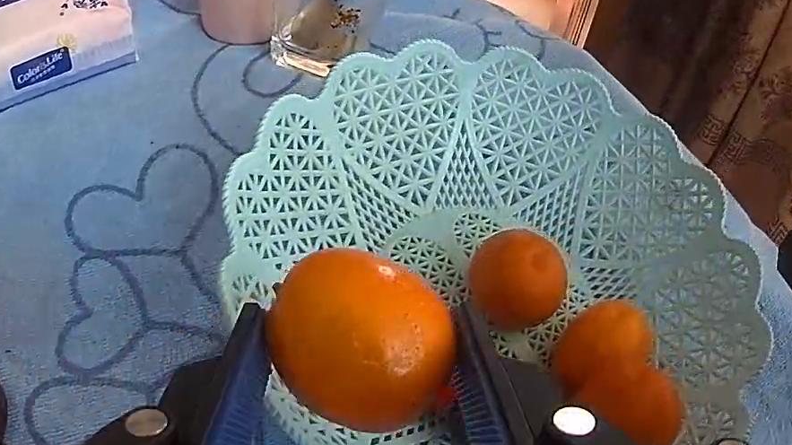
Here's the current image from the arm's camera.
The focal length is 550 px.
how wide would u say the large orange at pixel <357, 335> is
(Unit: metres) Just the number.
0.037
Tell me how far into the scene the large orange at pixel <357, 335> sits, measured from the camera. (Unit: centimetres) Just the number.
10.0
